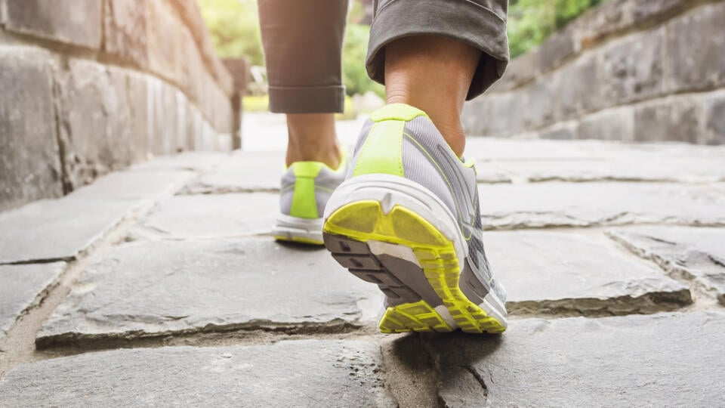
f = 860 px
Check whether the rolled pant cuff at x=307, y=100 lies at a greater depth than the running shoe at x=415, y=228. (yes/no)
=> yes
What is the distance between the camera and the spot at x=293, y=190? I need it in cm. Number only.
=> 107.5
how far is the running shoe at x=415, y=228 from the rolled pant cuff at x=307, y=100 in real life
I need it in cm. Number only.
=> 45.7
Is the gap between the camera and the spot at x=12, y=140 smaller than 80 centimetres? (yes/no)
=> no
